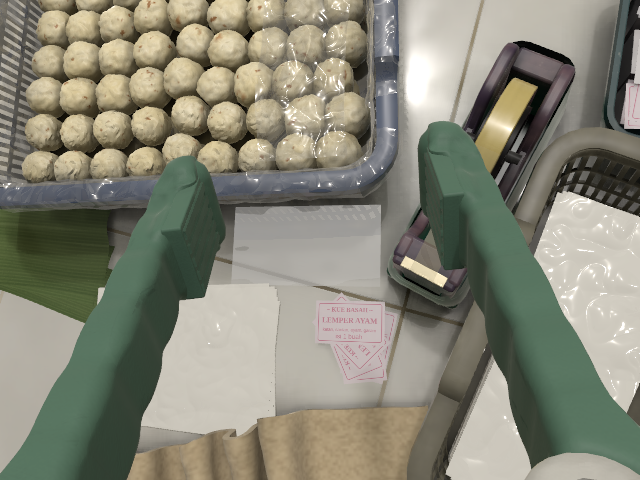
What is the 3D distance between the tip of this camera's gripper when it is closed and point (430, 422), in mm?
240

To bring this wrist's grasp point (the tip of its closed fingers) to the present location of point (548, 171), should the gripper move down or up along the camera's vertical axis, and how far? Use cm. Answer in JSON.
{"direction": "up", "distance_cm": 3.0}

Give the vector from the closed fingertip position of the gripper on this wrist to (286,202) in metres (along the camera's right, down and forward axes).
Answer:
(-0.031, -0.018, 0.324)

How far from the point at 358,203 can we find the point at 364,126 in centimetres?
7.4

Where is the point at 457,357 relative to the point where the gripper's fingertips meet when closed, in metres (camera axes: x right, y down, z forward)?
(0.092, 0.095, 0.172)

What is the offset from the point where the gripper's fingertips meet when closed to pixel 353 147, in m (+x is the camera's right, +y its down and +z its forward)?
(0.029, -0.058, 0.258)

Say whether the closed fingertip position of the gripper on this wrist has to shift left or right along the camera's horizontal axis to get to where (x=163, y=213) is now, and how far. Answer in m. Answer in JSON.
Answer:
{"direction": "left", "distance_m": 0.043}

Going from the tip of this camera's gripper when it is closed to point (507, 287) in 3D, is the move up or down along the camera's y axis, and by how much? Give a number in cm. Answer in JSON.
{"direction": "down", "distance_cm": 2.7}

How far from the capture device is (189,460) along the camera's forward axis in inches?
17.16

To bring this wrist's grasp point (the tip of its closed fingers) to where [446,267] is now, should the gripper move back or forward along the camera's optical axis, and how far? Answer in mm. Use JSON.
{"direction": "back", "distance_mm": 28}

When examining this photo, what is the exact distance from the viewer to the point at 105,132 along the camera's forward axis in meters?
0.48

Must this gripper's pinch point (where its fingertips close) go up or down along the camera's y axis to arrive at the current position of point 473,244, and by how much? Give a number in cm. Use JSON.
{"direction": "down", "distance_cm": 1.9}

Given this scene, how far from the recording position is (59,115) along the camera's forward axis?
20.45 inches

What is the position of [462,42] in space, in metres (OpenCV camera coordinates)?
(0.133, -0.185, 0.492)

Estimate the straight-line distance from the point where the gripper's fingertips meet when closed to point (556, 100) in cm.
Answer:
26.7

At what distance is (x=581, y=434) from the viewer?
77 mm

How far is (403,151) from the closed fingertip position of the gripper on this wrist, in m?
0.33

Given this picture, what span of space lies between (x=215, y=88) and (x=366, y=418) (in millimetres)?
315

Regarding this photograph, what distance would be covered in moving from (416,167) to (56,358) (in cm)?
39.5

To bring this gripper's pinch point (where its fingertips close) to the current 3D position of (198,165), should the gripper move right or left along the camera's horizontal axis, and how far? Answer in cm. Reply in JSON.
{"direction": "left", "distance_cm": 3.8}
